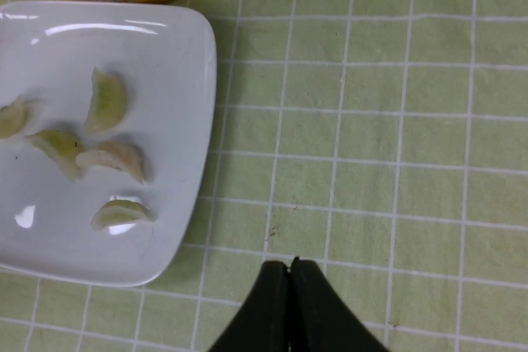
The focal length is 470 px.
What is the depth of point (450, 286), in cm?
33.1
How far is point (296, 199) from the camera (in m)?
0.365
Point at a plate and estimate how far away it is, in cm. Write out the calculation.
Location: (13, 213)
Endpoints: (47, 277), (116, 4)
Apparent span = √((116 − 47)² + (277 − 4)²) = 282 px
True span ≈ 23.8 cm
Depth = focal length × true span ÷ apparent span = 470 × 23.8 ÷ 282 = 39.7 cm
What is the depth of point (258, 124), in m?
0.383
